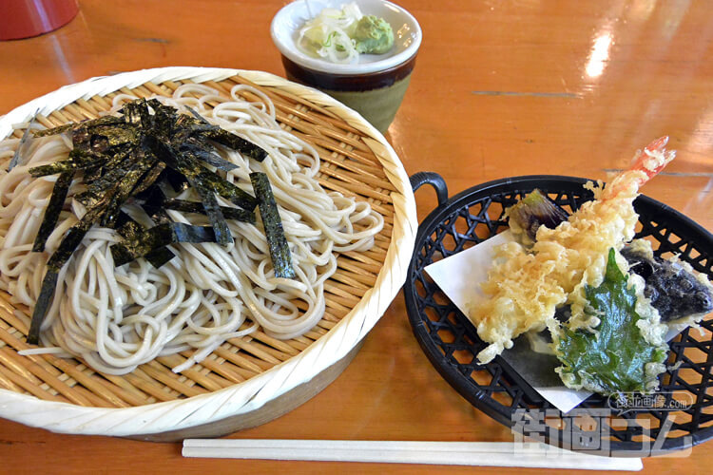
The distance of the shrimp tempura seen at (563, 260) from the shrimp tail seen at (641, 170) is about 68mm.
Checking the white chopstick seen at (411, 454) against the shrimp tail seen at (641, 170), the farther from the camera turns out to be the shrimp tail.
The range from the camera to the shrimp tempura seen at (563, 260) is 275mm.
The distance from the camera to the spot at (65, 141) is 285mm.
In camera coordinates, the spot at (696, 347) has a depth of 274mm.
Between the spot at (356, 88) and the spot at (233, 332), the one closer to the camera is the spot at (233, 332).
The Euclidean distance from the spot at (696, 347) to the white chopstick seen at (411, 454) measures 148mm.
